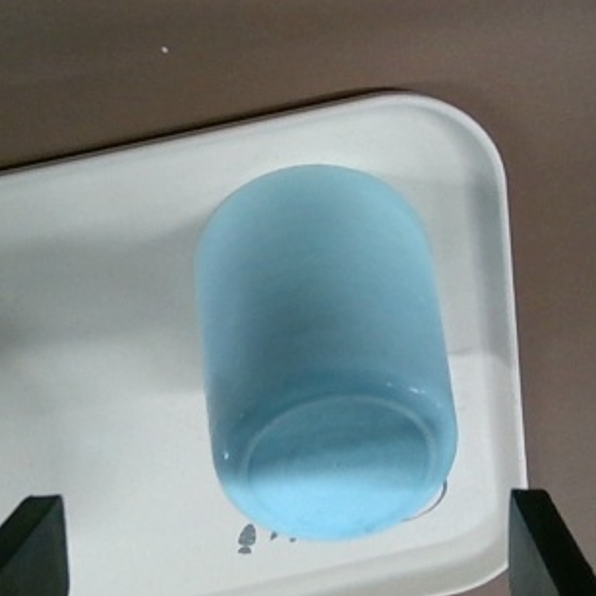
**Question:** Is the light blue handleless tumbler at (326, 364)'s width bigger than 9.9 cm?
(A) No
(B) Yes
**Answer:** (A) No

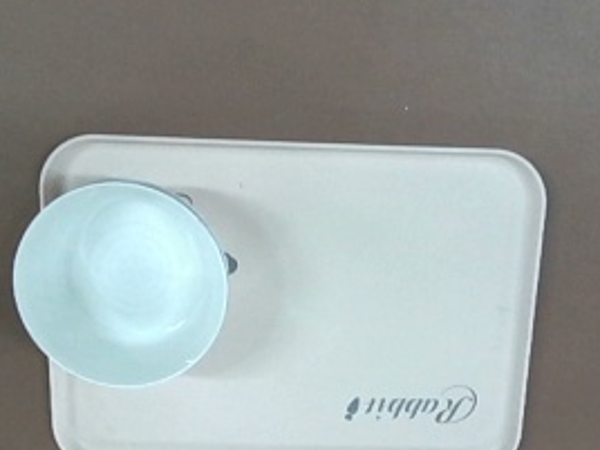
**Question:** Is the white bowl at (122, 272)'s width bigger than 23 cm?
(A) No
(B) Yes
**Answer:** (A) No

